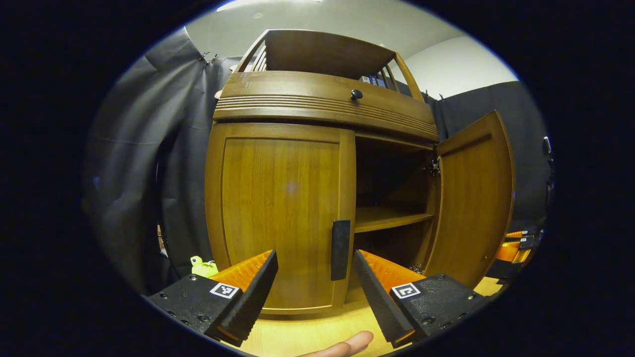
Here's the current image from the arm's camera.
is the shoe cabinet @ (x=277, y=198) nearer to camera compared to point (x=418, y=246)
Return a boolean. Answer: true
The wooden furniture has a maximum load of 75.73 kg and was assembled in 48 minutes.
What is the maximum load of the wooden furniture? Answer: 75.73 kg
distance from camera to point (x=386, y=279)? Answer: approximately 8.3 cm
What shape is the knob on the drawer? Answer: The drawer knob is small and rounded.
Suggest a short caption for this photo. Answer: Gripper facing a half-open wooden cabinet
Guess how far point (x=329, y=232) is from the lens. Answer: approximately 27.1 cm
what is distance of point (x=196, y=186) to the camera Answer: approximately 53.7 cm
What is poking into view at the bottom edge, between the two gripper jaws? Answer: A person's finger
